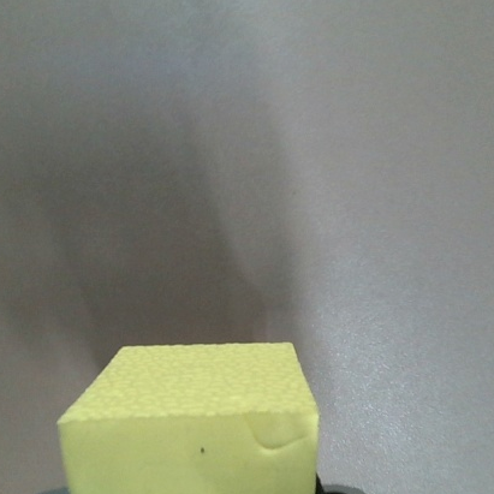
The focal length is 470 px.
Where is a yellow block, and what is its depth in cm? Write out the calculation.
Pixel: (190, 441)
Opposite edges: (64, 459), (315, 459)
Span in the image = 315 - 64 = 251 px
Actual span ≈ 5.8 cm
Depth = focal length × actual span / span in the image = 470 × 5.8 / 251 = 10.9 cm
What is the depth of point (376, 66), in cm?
19.6
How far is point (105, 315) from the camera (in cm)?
21.0
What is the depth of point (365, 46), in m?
0.195
